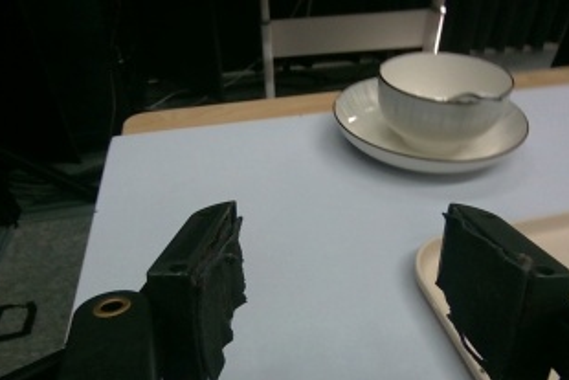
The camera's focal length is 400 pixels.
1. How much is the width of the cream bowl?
around 9.9 cm
